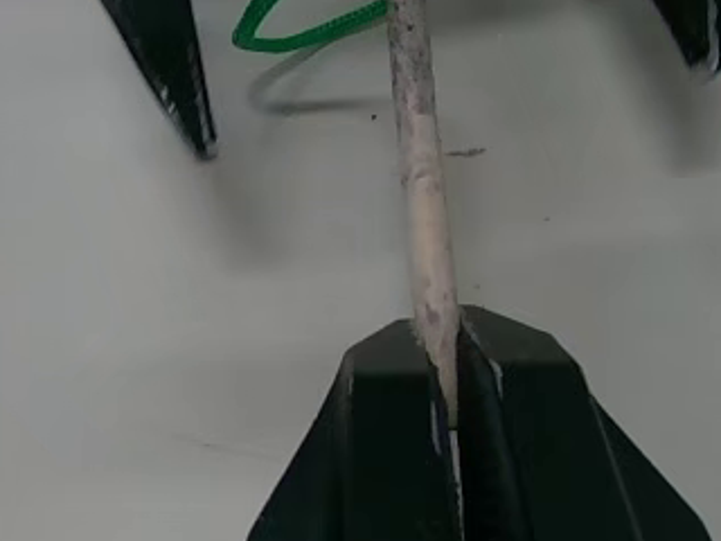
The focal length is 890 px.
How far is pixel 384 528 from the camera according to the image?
0.06 metres

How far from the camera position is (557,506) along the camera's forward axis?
65 millimetres

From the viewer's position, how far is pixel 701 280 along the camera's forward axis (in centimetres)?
12.0

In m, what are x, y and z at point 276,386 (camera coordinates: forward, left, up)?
(0.115, 0.011, -0.015)

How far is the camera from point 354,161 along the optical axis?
0.439 ft

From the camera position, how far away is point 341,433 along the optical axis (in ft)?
0.23

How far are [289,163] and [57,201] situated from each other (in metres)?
0.04

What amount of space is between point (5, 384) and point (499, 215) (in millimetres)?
72

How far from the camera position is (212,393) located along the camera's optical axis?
0.379 feet

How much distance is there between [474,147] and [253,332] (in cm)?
4.4

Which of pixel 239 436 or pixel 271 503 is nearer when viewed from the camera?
pixel 271 503

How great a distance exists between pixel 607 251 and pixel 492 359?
51mm

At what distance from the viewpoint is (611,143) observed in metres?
0.13

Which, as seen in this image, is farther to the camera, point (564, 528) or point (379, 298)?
point (379, 298)

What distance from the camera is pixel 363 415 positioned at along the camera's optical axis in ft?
0.23

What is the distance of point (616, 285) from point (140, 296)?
0.215 feet

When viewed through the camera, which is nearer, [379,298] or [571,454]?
[571,454]

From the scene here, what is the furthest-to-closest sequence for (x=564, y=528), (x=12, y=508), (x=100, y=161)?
(x=100, y=161) → (x=12, y=508) → (x=564, y=528)

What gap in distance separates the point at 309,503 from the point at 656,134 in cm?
8.9

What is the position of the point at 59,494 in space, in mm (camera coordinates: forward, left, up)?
(110, 38, -28)

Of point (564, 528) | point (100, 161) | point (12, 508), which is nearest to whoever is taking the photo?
point (564, 528)

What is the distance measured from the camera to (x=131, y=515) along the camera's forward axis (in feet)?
0.35

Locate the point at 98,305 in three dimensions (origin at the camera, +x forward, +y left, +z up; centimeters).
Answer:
(12.4, 3.7, -0.5)
